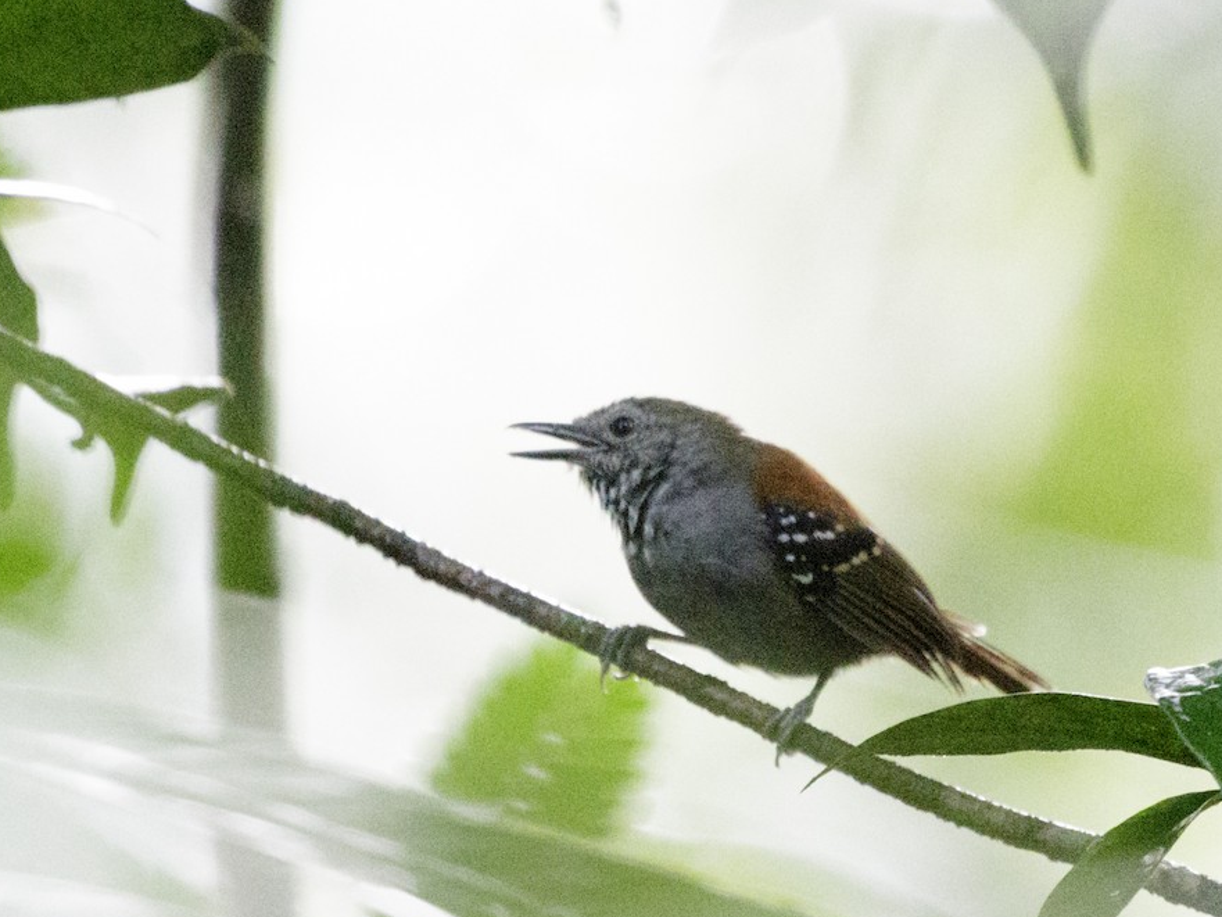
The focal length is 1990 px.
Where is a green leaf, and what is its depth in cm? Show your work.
Position in the image: (1034, 729)
Opposite edges: (862, 745), (1171, 724)
Size in the image = sqrt((1171 - 862)^2 + (745 - 724)^2) = 310 px
True size ≈ 4.9 cm
Depth = focal length * true size / size in the image = 1990 * 4.9 / 310 = 31.5 cm
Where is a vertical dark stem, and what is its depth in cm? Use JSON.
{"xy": [246, 282], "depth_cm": 48.9}
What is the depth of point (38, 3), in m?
0.368
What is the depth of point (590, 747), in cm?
32.7
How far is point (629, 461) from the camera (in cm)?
66.6
